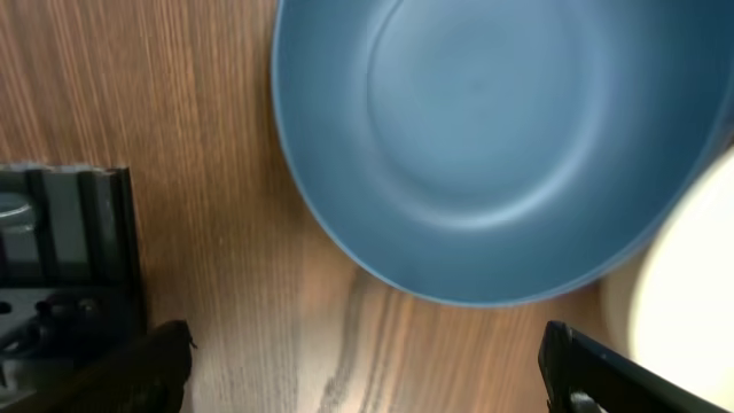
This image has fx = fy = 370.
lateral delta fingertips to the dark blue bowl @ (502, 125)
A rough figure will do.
74 mm to the right
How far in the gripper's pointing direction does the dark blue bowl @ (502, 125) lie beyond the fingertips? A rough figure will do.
131 mm
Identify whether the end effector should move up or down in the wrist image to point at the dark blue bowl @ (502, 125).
up
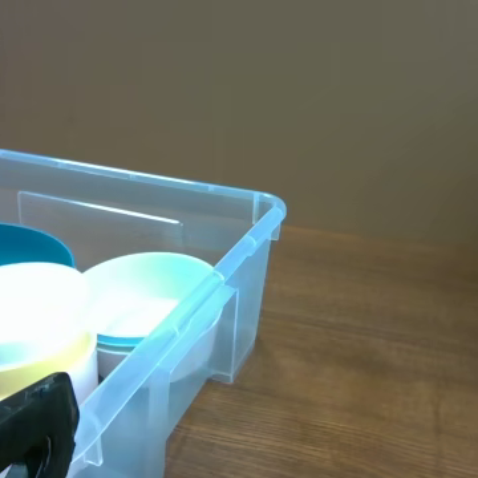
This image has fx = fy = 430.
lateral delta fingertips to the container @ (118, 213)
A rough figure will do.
168 mm to the left
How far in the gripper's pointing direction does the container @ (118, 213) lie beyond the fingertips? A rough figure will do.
307 mm
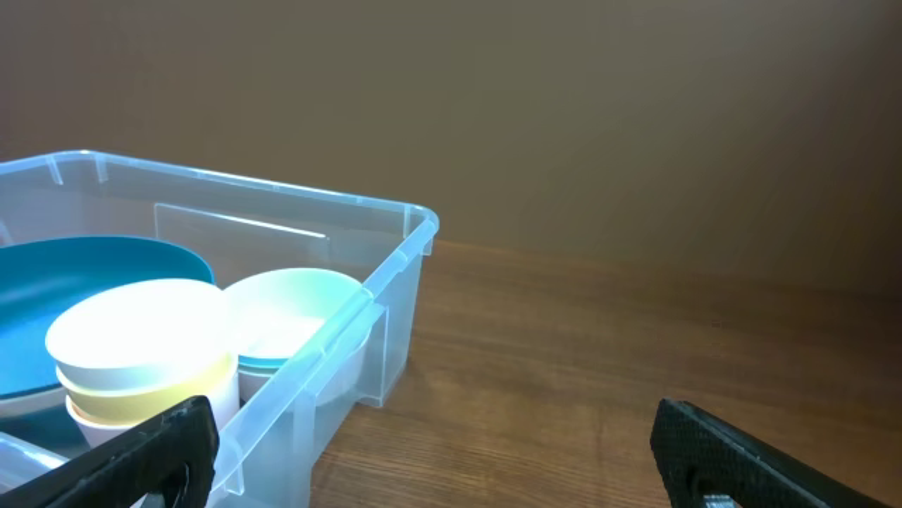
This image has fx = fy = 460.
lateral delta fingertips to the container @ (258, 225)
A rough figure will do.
170 mm to the left
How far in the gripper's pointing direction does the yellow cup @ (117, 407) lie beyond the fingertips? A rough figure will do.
79 mm
